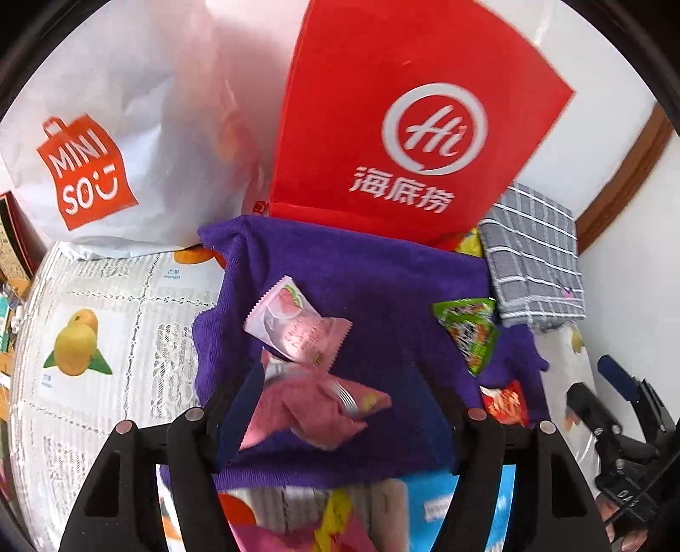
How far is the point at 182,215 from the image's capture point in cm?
17.8

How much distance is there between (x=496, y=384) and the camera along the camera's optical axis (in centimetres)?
23.5

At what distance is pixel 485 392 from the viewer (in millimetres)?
216

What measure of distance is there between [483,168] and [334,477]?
267 millimetres

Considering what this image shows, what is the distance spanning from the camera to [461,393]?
221mm

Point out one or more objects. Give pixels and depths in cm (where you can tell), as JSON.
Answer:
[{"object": "green triangular packet", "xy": [472, 331], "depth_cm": 21.4}, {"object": "red paper bag", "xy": [408, 128], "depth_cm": 15.6}, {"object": "crumpled pink packet", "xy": [315, 408], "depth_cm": 13.2}, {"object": "pale pink packet", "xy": [298, 327], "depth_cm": 18.9}, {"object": "white Miniso bag", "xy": [106, 149]}, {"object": "purple towel", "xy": [383, 280], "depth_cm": 26.1}]

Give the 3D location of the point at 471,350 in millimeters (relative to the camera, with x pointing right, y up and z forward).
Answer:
(131, -53, 223)

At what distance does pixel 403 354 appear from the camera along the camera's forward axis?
0.23m

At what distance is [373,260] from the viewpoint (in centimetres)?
25.9

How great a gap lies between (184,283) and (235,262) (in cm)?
6.0

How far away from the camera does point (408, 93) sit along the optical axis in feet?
0.43

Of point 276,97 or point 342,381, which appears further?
point 276,97

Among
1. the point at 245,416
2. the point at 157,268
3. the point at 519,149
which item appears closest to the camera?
the point at 245,416

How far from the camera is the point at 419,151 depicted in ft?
0.57

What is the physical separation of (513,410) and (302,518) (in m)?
0.22

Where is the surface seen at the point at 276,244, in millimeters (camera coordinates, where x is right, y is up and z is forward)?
(-53, 45, 229)

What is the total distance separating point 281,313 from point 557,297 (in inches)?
15.74

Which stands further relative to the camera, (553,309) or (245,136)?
(553,309)
